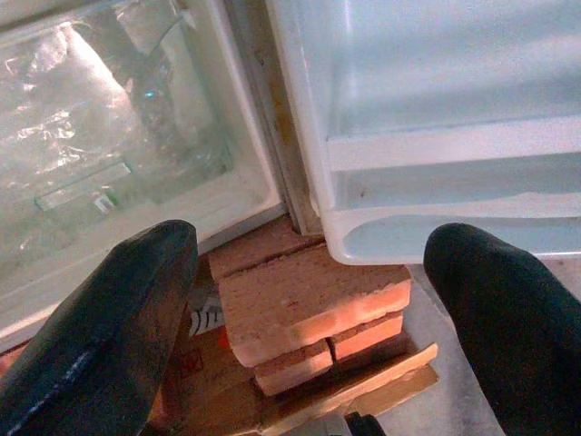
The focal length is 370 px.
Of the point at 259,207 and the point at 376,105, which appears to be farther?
the point at 259,207

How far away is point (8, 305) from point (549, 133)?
54.9 cm

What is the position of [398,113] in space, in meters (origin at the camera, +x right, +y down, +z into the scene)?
(0.084, -0.085, 0.296)

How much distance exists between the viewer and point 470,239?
84mm

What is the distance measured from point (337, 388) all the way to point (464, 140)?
16.23 inches

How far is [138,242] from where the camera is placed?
78 millimetres

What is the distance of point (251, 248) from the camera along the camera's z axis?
473 mm

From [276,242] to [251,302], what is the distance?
0.084m

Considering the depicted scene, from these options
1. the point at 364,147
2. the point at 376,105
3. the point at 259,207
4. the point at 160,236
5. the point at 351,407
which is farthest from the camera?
the point at 351,407

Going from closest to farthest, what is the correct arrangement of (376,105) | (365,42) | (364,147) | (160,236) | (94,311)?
1. (94,311)
2. (160,236)
3. (364,147)
4. (365,42)
5. (376,105)

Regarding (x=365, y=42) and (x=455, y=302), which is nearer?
(x=455, y=302)

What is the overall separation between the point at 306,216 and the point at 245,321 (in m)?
0.134

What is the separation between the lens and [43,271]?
45.6cm

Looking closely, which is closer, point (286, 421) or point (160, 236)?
point (160, 236)

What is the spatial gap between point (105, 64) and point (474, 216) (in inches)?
14.50

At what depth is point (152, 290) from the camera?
6.8 centimetres

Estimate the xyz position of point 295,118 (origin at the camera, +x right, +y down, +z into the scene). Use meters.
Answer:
(0.001, -0.057, 0.212)

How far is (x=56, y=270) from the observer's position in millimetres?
453

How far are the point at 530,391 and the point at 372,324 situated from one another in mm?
421

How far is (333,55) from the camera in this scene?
252mm

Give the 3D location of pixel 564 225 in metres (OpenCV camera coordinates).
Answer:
(0.185, 0.005, 0.253)

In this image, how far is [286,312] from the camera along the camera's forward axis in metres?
0.411

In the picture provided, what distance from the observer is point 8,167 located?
15.63 inches
